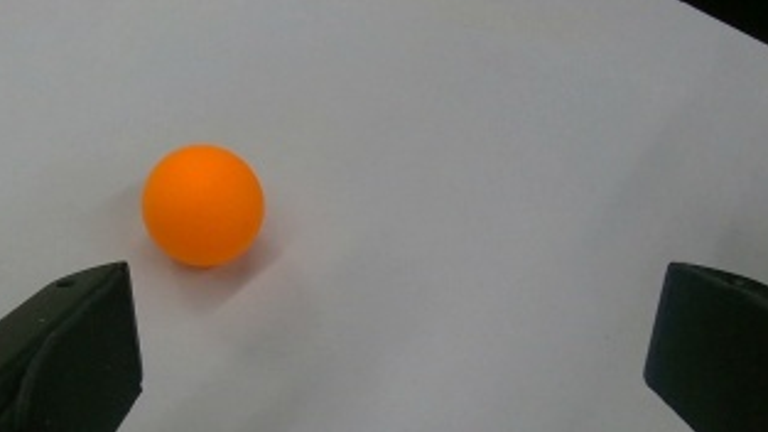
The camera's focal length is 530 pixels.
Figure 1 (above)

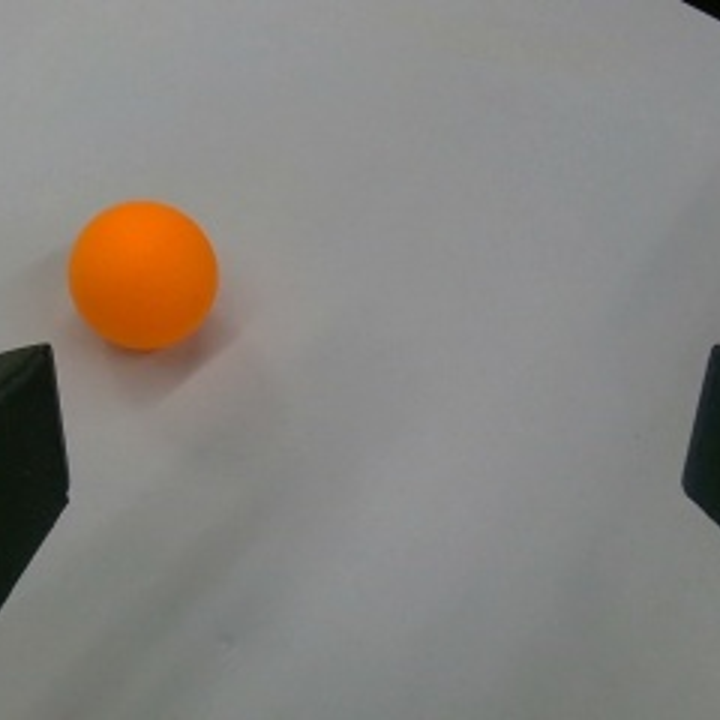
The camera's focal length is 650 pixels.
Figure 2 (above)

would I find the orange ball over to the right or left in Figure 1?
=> left
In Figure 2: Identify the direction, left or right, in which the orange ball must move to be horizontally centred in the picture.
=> right
